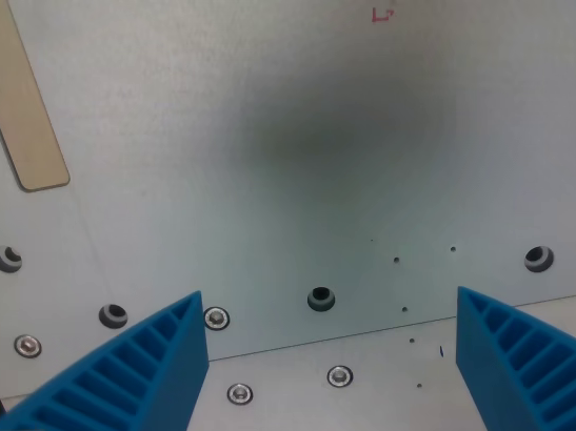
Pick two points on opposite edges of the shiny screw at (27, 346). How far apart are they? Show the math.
Real span ≈ 1.7 cm
Edge pixels: (15, 346), (41, 346)
Span in the image = 41 - 15 = 26 px
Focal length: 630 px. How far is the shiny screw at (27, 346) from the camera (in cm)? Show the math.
Depth = focal length · real span / span in the image = 630 · 1.7 / 26 = 41.2 cm
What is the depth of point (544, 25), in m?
0.345
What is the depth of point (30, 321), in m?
0.417
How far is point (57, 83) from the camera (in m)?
0.350
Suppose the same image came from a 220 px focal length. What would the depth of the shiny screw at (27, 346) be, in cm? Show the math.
Depth = focal length · real span / span in the image = 220 · 1.7 / 26 = 14.4 cm
